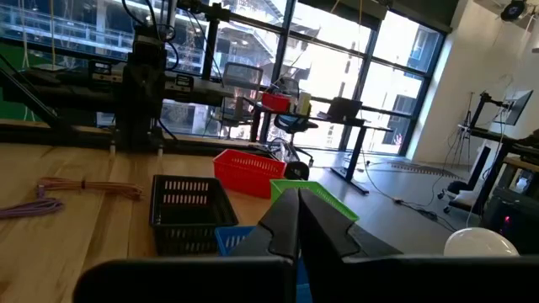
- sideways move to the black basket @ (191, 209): 16 cm to the left
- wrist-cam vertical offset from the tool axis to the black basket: 21 cm down
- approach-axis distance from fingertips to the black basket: 32 cm
